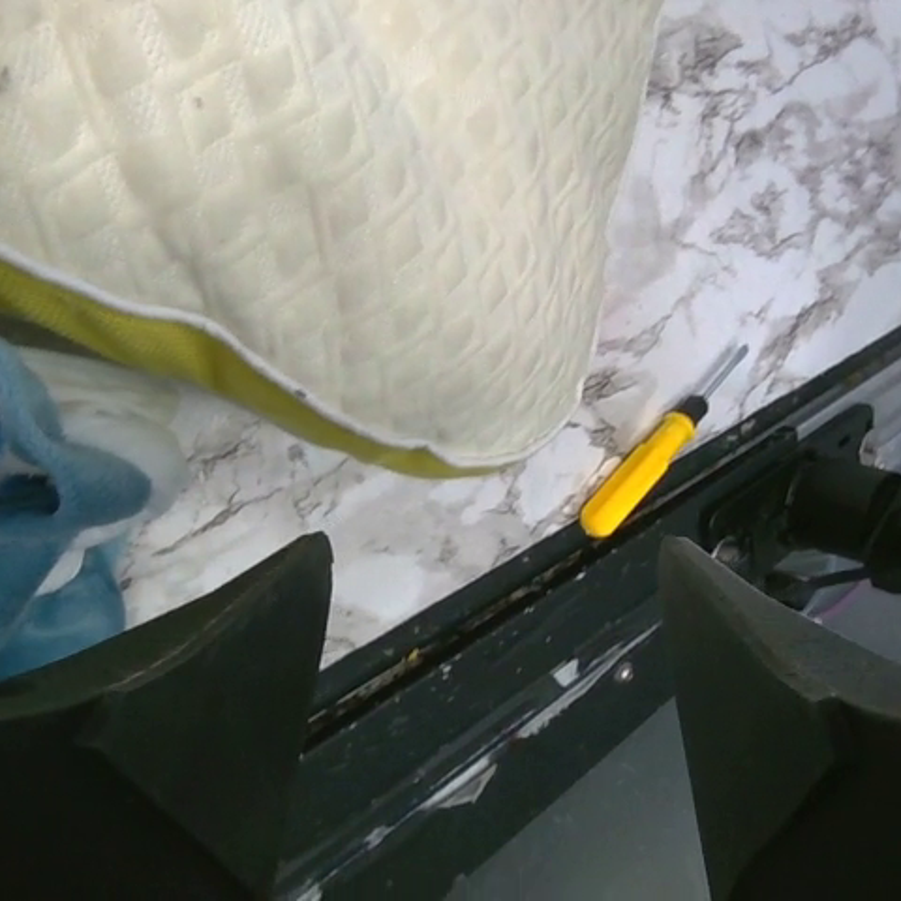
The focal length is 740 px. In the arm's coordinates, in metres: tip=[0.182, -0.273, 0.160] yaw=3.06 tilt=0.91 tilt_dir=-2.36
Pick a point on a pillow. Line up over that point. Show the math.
Pillow: at (323, 211)
Spot straight below the gripper: (240, 441)
Gap right in the image ≈ -0.014 m (measured in the arm's xy plane; from this camera angle, the point appears right of the landing spot)
Gap up in the image ≈ 0.069 m
Image right, in the arm's axes = (cos(yaw), sin(yaw)) = (cos(3.06), sin(3.06)) = (-0.997, 0.082)
Image up, in the arm's axes = (-sin(yaw), cos(yaw)) = (-0.082, -0.997)
Move = gap right × image right + gap up × image up = -0.014 × (-0.997, 0.082) + 0.069 × (-0.082, -0.997) = (0.008, -0.070) m
New position = tip + move = (0.182, -0.273) + (0.008, -0.070) = (0.190, -0.343) m
Distance to move = √(0.008² + (-0.070)²) = 0.070 m
Lined up before the move (within 0.02 m)? 0.070 ≥ 0.02, so no
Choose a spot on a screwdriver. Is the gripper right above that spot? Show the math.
Screwdriver: at (648, 460)
Spot straight below the gripper: (240, 441)
Gap right in the image ≈ 0.204 m
Gap up in the image ≈ -0.036 m
Image right, in the arm's axes = (cos(yaw), sin(yaw)) = (cos(3.06), sin(3.06)) = (-0.997, 0.082)
Image up, in the arm's axes = (-sin(yaw), cos(yaw)) = (-0.082, -0.997)
Move = gap right × image right + gap up × image up = 0.204 × (-0.997, 0.082) + (-0.036) × (-0.082, -0.997) = (-0.200, 0.053) m
New position = tip + move = (0.182, -0.273) + (-0.200, 0.053) = (-0.018, -0.220) m
Distance to move = √((-0.200)² + 0.053²) = 0.207 m
Lined up (within 0.02 m)? 0.207 ≥ 0.02, so no
